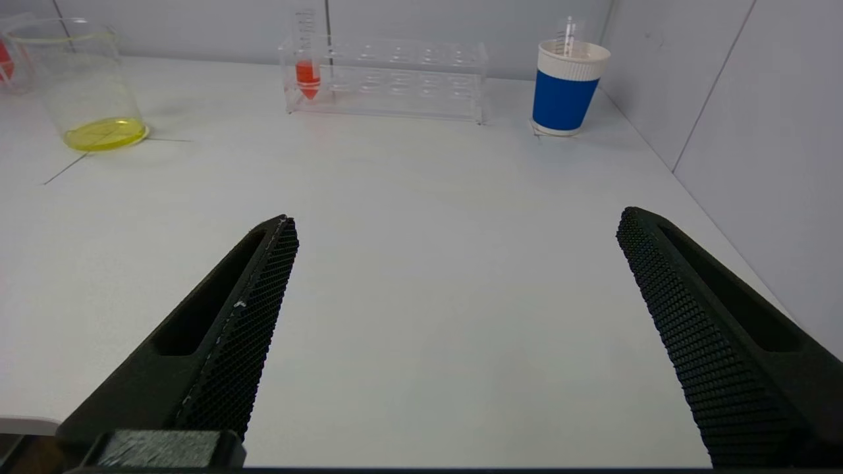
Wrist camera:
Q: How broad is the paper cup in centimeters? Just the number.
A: 6.3
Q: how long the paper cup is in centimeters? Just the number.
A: 8.8
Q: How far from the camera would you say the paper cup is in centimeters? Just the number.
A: 45.0
